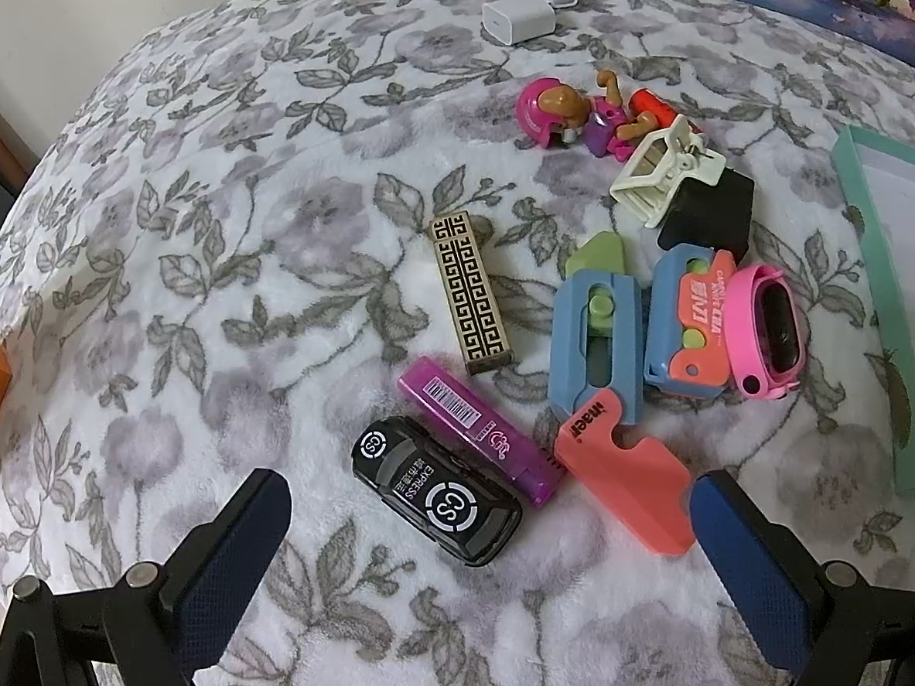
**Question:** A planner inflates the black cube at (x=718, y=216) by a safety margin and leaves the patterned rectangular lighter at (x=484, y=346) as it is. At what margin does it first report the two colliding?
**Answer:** 3.3in

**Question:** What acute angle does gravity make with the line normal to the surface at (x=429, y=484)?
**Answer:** 3°

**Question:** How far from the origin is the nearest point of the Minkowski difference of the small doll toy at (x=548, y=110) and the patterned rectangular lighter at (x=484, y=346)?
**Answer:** 2.6in

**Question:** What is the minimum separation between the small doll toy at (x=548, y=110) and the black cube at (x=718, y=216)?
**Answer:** 1.8in

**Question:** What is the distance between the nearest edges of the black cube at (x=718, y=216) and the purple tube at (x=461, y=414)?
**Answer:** 4.4in

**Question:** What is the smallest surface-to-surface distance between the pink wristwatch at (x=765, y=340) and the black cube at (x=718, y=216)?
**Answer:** 0.4in

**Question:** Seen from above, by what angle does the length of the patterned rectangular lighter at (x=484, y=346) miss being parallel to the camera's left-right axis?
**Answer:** 76°

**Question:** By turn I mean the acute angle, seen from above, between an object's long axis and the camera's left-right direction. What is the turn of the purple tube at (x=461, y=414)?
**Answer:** 41°

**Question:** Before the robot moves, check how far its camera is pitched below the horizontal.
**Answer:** 65°

